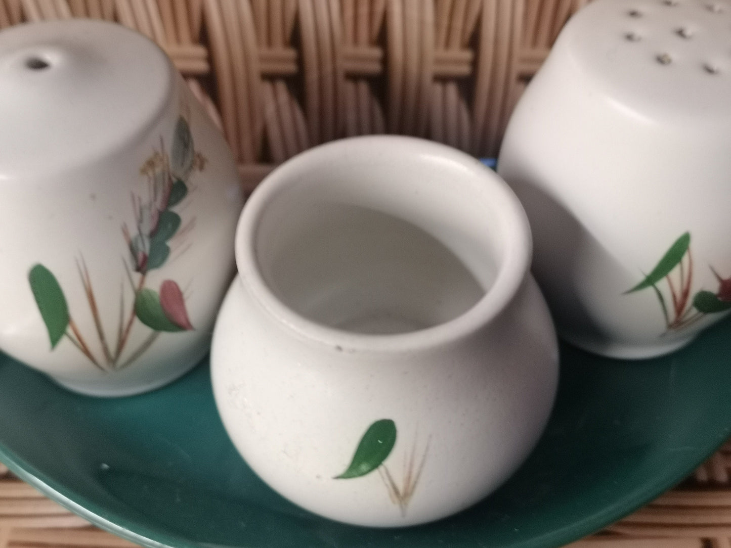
Question: How much greater is the camera distance to the spot at pixel <621, 24> than to the pot rim @ <411, 339>?
Answer: Approximately 3.0 centimetres.

Question: Estimate the real-world distance between the spot at pixel <247, 407> and the pot rim @ <411, 339>.
Answer: Approximately 3.5 centimetres.

Question: How far would I have to move to get from the spot at pixel <458, 355> to the spot at pixel <621, 24> in a straight line?
Answer: Approximately 7.1 centimetres.

Question: Looking at this photo, what's the depth of the spot at pixel <247, 407>?
Answer: Approximately 19.3 centimetres.

Question: Could you estimate how far the spot at pixel <95, 191> is from the camera?
Answer: Approximately 19.0 centimetres.

Question: Find the distance between the spot at pixel <458, 355> and the camera.
Answer: Approximately 18.1 centimetres.

